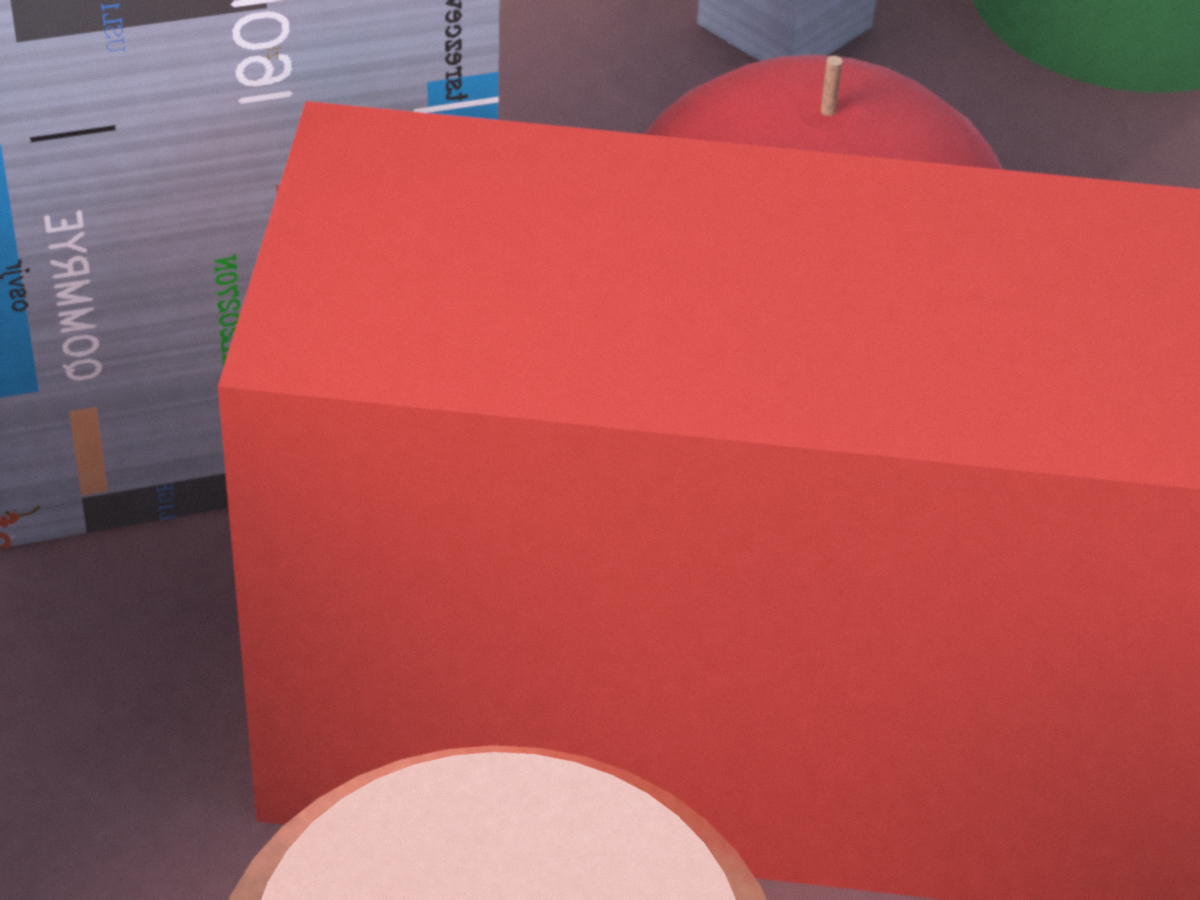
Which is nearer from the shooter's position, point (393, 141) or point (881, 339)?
point (881, 339)

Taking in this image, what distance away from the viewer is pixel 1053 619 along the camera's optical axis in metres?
0.371

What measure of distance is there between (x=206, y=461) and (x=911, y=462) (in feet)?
0.493

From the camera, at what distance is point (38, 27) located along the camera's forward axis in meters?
0.391

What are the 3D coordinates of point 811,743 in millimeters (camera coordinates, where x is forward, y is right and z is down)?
(395, 30, 42)

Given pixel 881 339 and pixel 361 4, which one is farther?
pixel 361 4

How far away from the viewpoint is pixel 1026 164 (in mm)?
543

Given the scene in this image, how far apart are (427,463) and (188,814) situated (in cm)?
9.1

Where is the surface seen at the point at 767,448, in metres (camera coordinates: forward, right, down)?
(0.354, 0.022, 0.000)

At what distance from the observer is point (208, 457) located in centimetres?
46.0

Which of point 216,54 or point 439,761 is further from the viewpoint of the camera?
point 216,54

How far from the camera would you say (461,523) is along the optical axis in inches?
14.61

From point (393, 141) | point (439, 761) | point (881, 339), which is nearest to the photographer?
point (439, 761)

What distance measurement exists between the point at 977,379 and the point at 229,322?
0.133 metres

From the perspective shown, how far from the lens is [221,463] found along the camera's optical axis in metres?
0.461

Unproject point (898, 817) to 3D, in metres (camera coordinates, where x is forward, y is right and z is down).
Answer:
(0.405, 0.044, 0.054)

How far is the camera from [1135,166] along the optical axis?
1.785 ft

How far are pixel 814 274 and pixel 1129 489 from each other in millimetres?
54

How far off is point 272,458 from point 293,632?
0.115 ft

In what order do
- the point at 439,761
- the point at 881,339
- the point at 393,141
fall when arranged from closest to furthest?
the point at 439,761 < the point at 881,339 < the point at 393,141

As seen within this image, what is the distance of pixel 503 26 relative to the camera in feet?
1.868

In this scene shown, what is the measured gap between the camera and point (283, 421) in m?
0.361

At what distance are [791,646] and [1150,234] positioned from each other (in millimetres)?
77
